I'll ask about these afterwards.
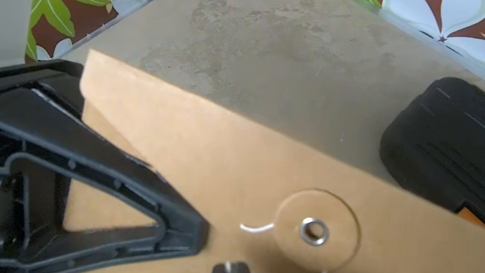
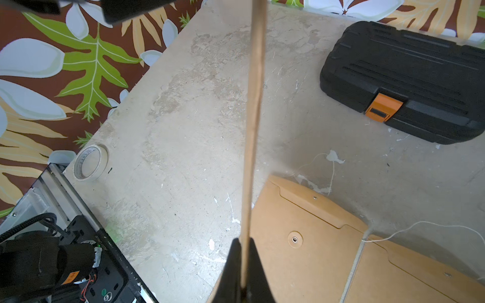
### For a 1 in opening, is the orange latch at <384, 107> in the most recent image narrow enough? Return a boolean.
false

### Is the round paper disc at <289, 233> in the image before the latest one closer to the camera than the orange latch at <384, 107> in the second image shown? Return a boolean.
true

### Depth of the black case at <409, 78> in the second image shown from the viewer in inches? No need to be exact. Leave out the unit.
11

